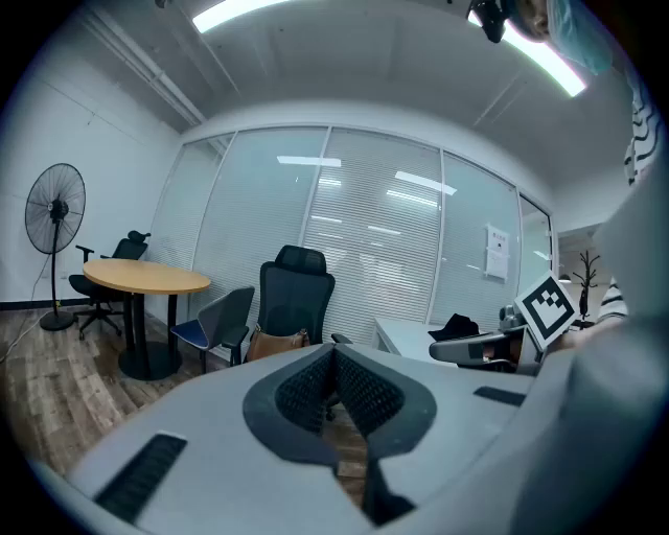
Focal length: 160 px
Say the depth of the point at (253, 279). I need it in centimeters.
121.4 centimeters
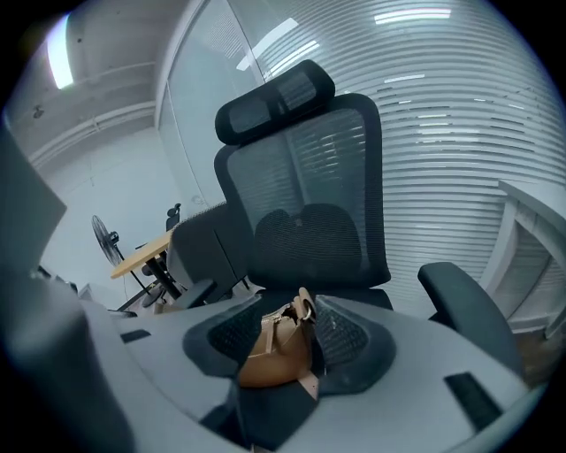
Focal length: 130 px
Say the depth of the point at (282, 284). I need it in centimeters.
45.6 centimeters
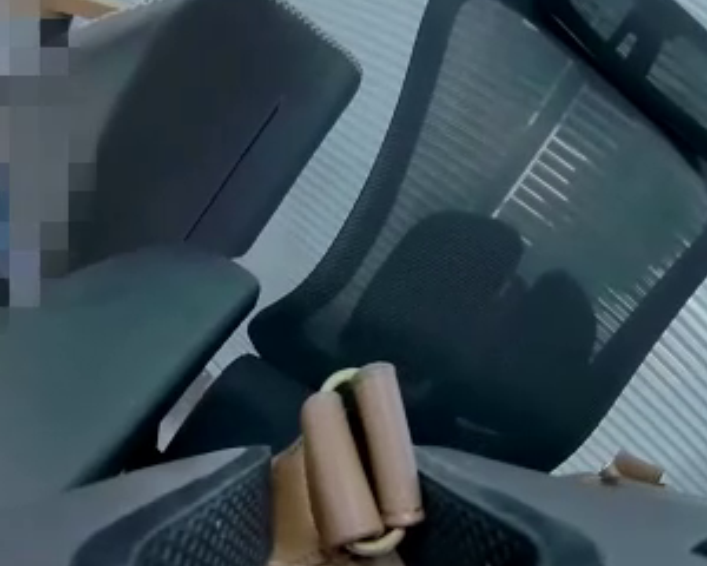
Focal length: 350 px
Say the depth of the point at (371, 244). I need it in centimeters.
38.5 centimeters
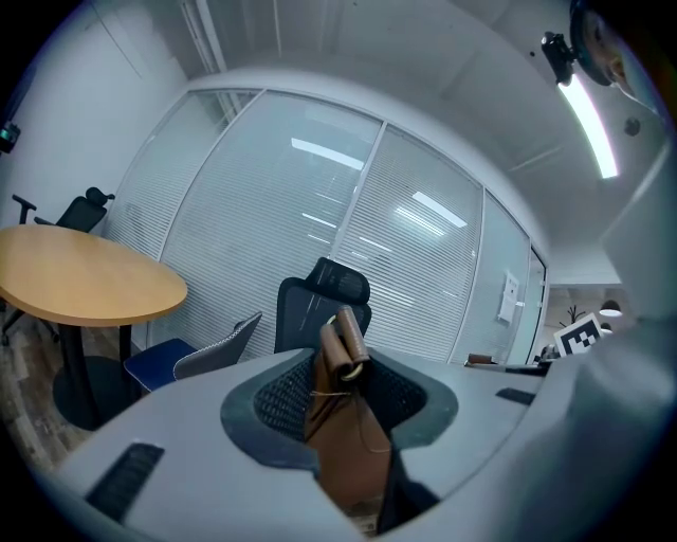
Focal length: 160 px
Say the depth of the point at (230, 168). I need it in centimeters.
81.2 centimeters
